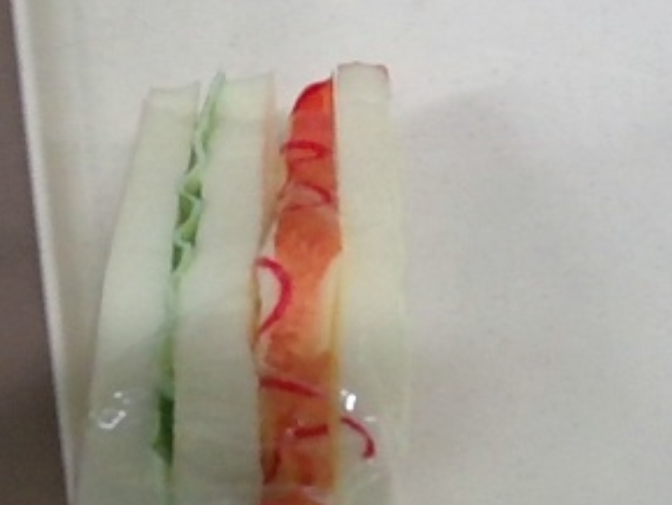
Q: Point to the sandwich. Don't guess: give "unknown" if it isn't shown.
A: column 247, row 415
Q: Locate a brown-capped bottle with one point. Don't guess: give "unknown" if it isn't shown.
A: unknown
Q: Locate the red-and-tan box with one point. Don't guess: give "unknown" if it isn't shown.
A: unknown
